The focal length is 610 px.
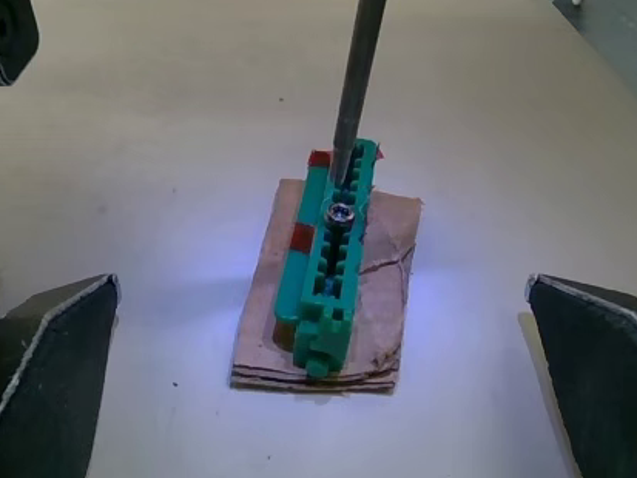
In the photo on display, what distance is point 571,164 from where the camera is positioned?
0.467 ft

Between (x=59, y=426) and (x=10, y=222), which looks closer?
(x=59, y=426)

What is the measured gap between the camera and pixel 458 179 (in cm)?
13.7

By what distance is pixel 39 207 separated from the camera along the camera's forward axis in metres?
0.12

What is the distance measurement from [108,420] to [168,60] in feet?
0.36

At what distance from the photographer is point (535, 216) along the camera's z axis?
129mm

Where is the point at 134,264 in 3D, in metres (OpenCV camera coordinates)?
(-0.036, 0.005, 0.116)

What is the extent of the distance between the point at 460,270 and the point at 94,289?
2.64 inches

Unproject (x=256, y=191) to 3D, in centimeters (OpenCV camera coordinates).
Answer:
(-1.3, -1.0, 13.1)

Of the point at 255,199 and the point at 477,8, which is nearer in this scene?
the point at 255,199

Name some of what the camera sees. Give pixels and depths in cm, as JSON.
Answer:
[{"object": "small green ribbed block", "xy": [327, 258], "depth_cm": 9.3}]

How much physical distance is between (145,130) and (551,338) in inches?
4.03

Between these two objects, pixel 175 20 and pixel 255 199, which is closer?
pixel 255 199

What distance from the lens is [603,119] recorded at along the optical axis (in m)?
0.15

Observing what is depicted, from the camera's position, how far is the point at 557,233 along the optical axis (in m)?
0.13

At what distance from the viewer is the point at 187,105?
0.15 meters

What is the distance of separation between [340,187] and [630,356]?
4.9cm

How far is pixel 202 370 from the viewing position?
0.10 meters
